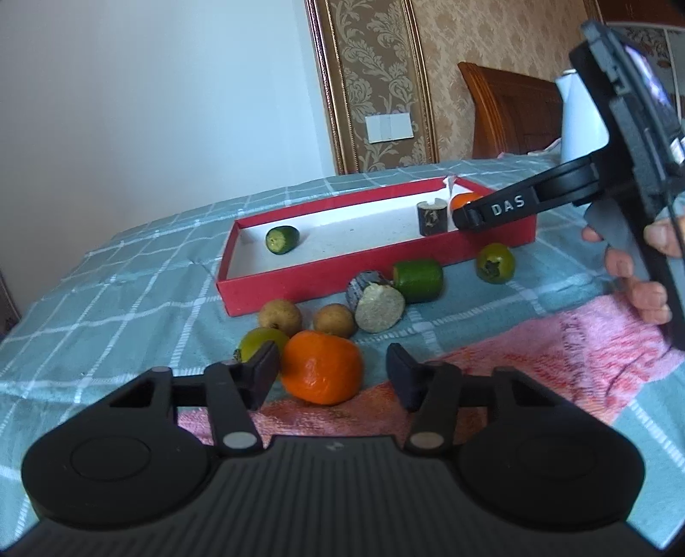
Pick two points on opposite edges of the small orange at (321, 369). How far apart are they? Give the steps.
Real size ≈ 3.5 cm
Edge pixels: (313, 403), (330, 335)
Size in pixels = √((330 − 313)² + (403 − 335)²) = 70 px
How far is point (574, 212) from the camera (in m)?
0.349
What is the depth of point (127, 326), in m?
0.266
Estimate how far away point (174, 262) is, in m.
0.399
